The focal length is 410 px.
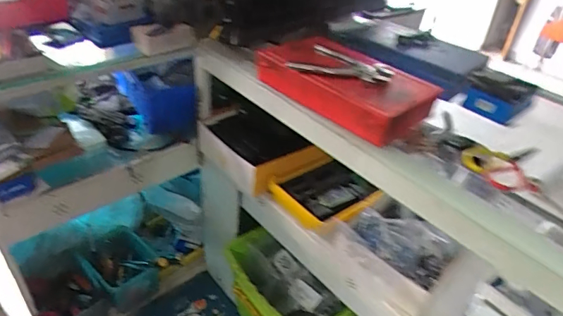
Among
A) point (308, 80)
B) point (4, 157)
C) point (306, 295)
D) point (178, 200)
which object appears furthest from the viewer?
point (178, 200)

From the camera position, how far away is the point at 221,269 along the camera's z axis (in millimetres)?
1411

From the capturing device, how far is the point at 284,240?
1019mm

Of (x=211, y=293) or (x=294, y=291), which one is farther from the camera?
(x=211, y=293)

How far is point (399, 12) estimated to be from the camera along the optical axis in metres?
1.505

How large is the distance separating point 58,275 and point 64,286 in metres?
0.040

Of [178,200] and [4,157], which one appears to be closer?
[4,157]

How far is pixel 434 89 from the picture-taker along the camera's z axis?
2.505 feet

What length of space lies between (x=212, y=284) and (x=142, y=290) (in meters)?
0.239

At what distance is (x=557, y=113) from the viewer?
139.2cm

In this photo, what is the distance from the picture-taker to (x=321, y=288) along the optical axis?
1.085 meters

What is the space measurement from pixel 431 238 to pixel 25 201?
891mm

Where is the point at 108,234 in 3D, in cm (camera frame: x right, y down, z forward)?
(-57.9, 25.6, 137.9)

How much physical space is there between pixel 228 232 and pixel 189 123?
0.350 m

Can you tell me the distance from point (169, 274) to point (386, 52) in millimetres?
1019

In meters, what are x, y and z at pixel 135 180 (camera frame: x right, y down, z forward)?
(-0.377, 0.059, 1.069)

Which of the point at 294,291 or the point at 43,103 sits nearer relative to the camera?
the point at 43,103

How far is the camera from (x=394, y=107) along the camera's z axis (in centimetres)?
70.6

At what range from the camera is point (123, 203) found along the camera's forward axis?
1369mm

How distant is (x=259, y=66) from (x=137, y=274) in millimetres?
823

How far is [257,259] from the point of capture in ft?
3.720

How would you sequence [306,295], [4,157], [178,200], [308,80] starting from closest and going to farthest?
[308,80]
[4,157]
[306,295]
[178,200]

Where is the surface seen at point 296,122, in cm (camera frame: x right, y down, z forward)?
(2.9, -6.9, 80.0)
